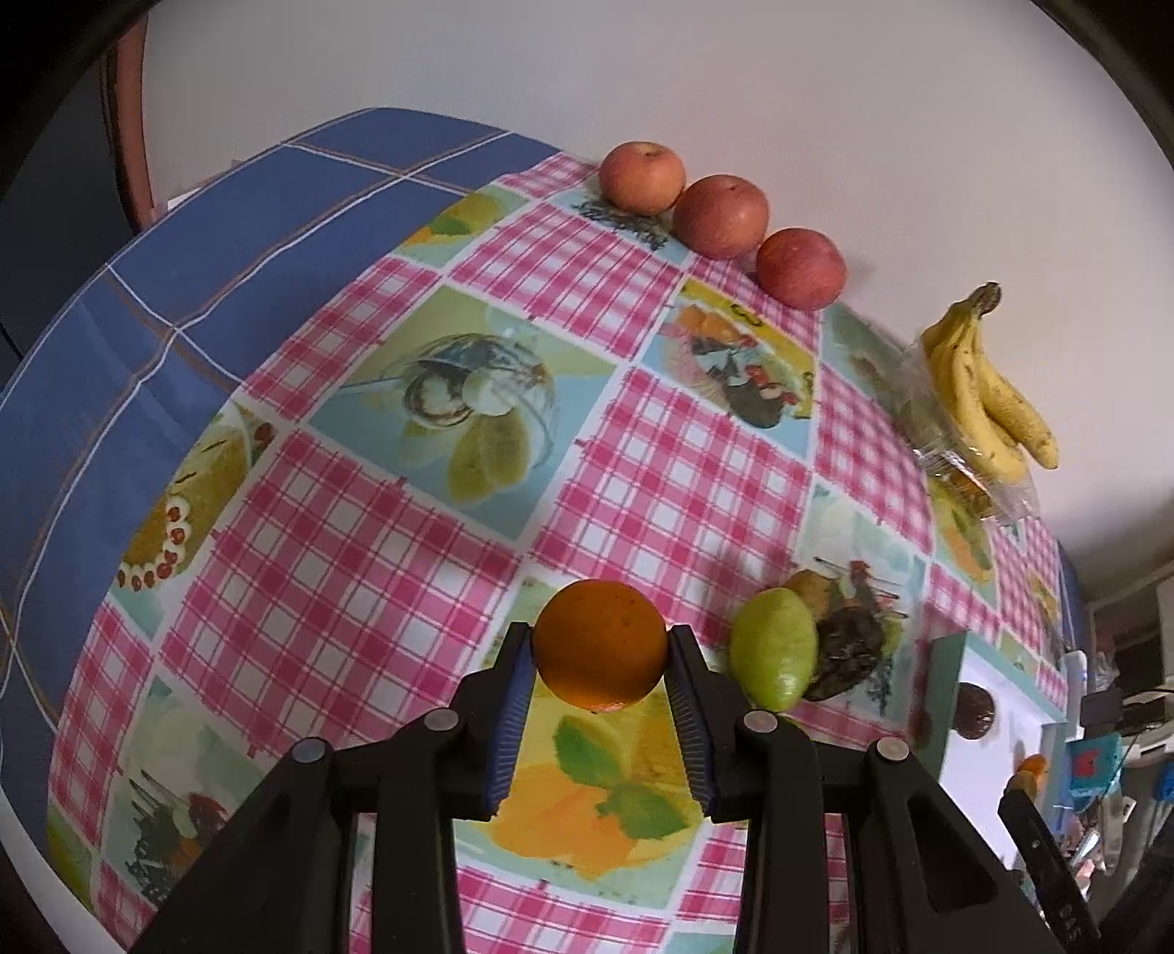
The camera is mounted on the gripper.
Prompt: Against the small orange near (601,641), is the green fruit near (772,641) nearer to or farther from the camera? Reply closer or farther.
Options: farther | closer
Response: farther

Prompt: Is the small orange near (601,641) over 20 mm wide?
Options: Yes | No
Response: Yes

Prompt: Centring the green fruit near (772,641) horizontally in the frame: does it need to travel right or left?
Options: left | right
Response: left

